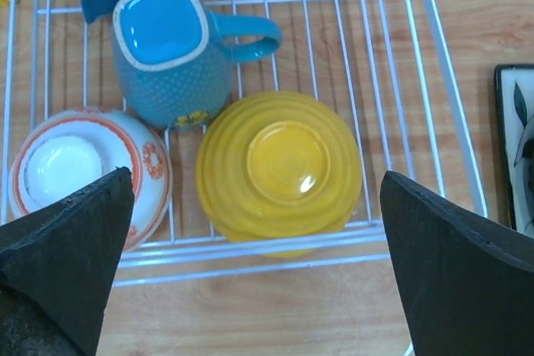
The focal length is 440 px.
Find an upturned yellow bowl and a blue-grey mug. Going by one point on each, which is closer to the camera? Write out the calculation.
Upturned yellow bowl: at (279, 167), depth: about 28.1 cm
Blue-grey mug: at (168, 55), depth: about 23.6 cm
Compare the depths: 23.6 < 28.1
Closer: blue-grey mug
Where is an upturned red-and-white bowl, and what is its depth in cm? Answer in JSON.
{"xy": [78, 172], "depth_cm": 26.1}
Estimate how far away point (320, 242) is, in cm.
27.1
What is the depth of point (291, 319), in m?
0.330
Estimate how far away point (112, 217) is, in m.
0.128
